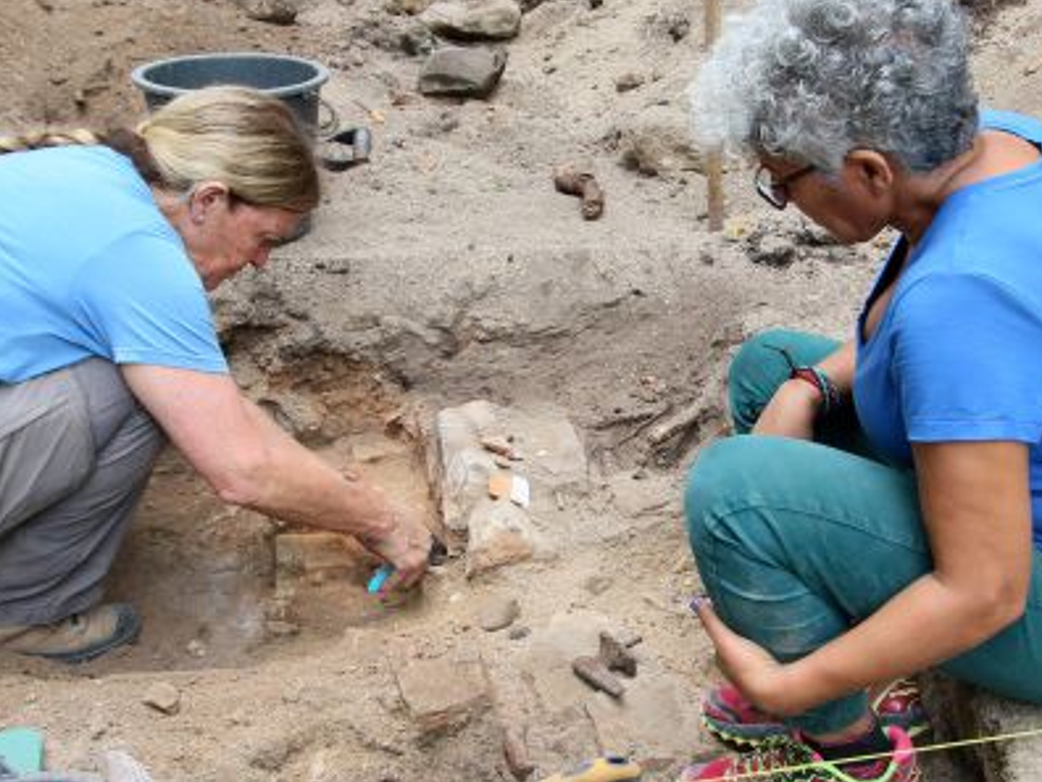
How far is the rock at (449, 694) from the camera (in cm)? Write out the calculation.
Endpoints: (398, 696), (492, 696)
Physical span ≈ 20.0 cm
Span in the image = 492 - 398 = 94 px
Focal length ≈ 1380 px
Distance from the camera = focal length * physical span / span in the image = 1380 * 20.0 / 94 = 293.6 cm
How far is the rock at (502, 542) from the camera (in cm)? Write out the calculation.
Endpoints: (483, 500), (483, 575)
Physical span ≈ 19.0 cm
Span in the image = 575 - 500 = 75 px
Distance from the camera = focal length * physical span / span in the image = 1380 * 19.0 / 75 = 349.6 cm
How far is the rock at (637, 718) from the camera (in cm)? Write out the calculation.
Endpoints: (581, 704), (699, 704)
Physical span ≈ 24.9 cm
Span in the image = 699 - 581 = 118 px
Distance from the camera = focal length * physical span / span in the image = 1380 * 24.9 / 118 = 291.2 cm
